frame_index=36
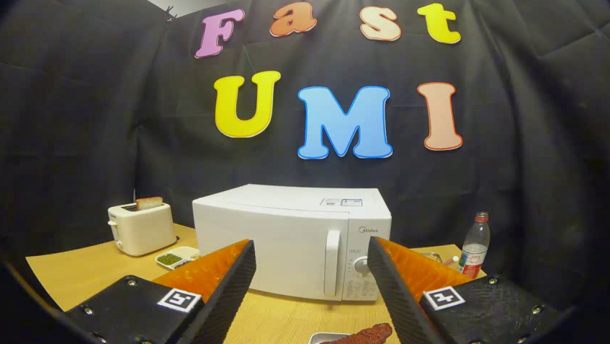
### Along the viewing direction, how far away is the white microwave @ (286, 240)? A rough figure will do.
413 millimeters

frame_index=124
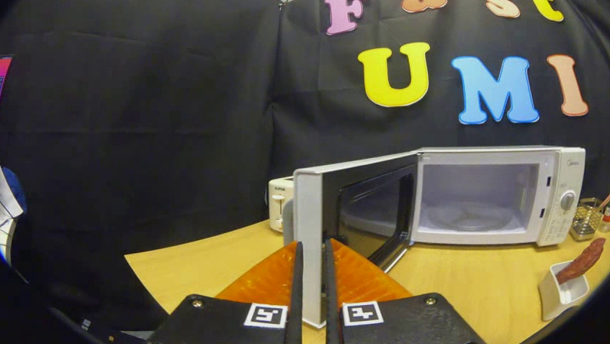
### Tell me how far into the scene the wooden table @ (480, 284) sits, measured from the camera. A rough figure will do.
264 millimeters

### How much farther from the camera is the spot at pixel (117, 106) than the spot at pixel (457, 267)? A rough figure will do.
292 millimeters

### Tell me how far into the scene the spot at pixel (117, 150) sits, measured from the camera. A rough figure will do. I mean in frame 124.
656 millimeters

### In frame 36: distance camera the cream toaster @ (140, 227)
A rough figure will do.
570 millimeters

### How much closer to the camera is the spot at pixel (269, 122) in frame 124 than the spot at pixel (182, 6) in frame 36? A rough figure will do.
325 millimeters

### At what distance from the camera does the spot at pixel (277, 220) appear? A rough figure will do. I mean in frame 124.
647 millimeters

